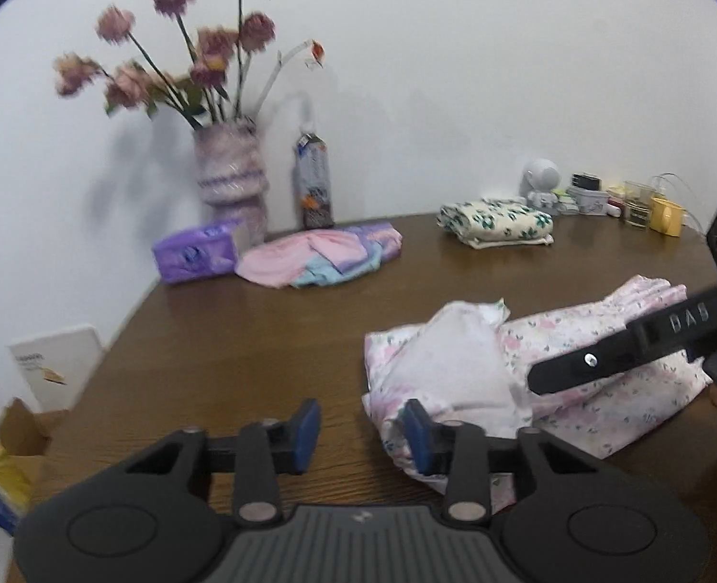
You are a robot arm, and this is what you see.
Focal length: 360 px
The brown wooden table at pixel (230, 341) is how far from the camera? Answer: 0.356 m
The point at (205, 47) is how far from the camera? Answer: 0.402 m
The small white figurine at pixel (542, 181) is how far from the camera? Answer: 0.727 m
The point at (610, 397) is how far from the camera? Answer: 0.220 m
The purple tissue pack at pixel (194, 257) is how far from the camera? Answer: 0.498 m
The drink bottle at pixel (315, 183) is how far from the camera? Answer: 0.658 m
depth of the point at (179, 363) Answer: 0.325 m
